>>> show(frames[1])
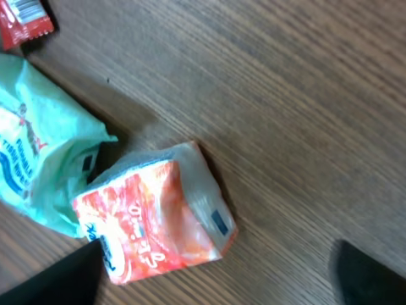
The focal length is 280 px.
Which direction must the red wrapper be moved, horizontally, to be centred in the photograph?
right

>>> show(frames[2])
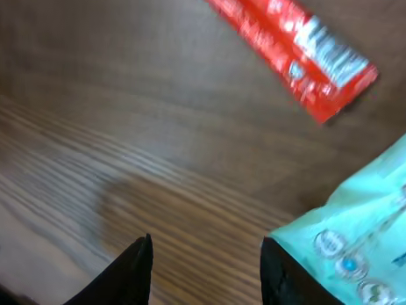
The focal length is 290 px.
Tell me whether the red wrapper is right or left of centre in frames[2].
right

